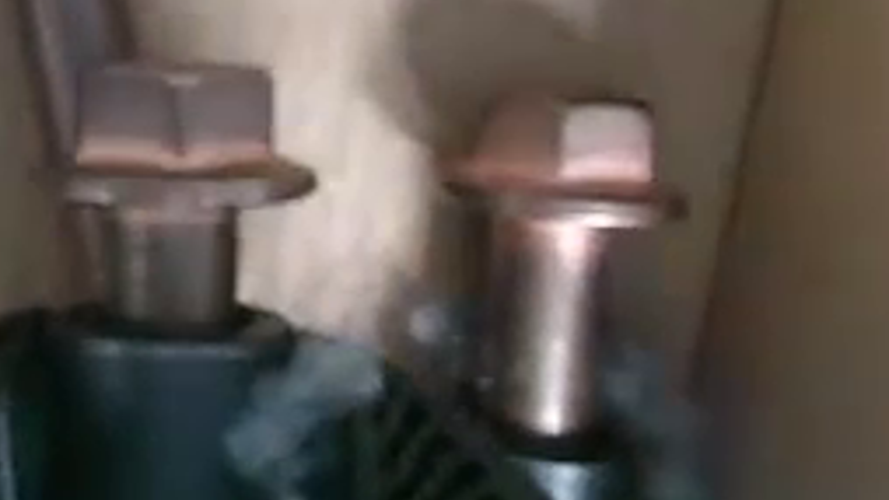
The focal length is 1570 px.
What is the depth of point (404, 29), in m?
0.137
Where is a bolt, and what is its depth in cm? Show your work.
Location: (561, 176)
Edge pixels: (544, 96), (594, 371)
Span in the image = sqrt((594 - 544)^2 + (371 - 96)^2) = 280 px
Actual span ≈ 2.3 cm
Depth = focal length * actual span / span in the image = 1570 * 2.3 / 280 = 12.9 cm
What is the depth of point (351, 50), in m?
0.137
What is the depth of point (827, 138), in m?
0.132
